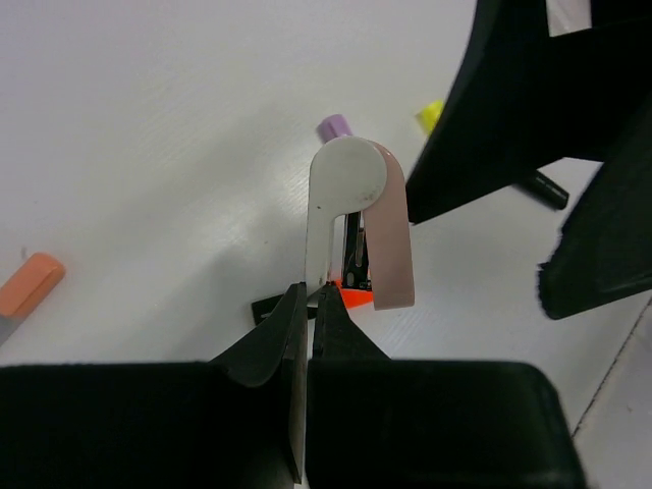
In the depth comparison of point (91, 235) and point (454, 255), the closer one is point (91, 235).
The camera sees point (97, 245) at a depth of thirty centimetres.
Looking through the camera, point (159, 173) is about thirty-two centimetres away.
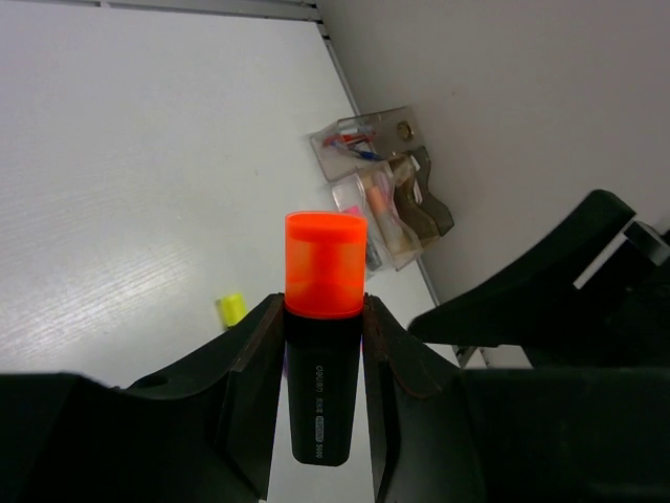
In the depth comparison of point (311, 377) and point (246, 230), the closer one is point (311, 377).
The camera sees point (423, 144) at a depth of seventy-seven centimetres.
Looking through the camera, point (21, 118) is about thirty-six centimetres away.
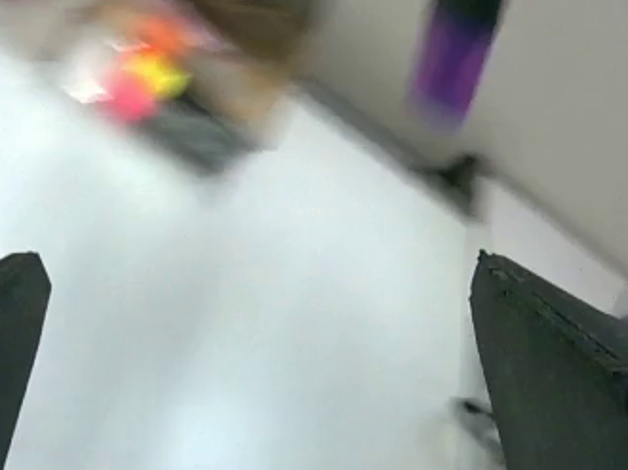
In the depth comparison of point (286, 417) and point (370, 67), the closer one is point (286, 417).
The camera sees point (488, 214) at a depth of seventy-nine centimetres.
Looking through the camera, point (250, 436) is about fifty centimetres away.
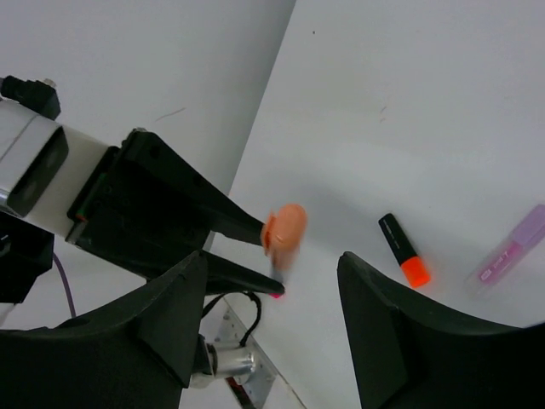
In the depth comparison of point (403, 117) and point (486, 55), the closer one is point (486, 55).
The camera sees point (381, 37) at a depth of fifty-four centimetres.
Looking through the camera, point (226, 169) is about ninety-one centimetres away.
